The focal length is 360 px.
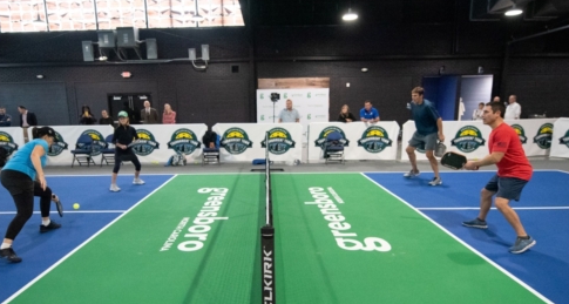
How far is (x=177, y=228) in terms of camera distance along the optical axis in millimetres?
5510

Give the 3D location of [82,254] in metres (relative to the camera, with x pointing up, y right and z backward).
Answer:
(-1.36, -2.70, -4.52)

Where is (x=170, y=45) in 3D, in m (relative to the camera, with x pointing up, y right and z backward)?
(5.09, -5.55, -17.39)

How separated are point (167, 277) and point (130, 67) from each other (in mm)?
15962

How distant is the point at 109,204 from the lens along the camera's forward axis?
6.95 m

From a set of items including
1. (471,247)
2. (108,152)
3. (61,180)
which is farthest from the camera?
(108,152)

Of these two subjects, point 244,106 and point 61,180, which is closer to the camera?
point 61,180

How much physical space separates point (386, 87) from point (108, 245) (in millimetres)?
15859

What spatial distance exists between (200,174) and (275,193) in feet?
10.5

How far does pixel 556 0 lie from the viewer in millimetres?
14446

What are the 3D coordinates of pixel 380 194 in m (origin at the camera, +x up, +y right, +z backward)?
(-0.92, 2.01, -7.69)

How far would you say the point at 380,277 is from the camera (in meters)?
3.98

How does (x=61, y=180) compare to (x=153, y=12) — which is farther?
(x=153, y=12)

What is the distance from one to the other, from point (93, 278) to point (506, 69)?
19724mm

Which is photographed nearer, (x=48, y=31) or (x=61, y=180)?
(x=61, y=180)

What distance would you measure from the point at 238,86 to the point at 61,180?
33.3ft

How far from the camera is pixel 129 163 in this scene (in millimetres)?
12324

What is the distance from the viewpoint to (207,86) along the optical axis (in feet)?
58.6

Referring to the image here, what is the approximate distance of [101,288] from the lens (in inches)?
144

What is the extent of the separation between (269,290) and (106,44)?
1570 cm

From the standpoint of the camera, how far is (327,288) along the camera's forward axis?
3719 mm

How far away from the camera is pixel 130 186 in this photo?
8719 mm

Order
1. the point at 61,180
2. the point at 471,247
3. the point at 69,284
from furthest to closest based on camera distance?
the point at 61,180, the point at 471,247, the point at 69,284
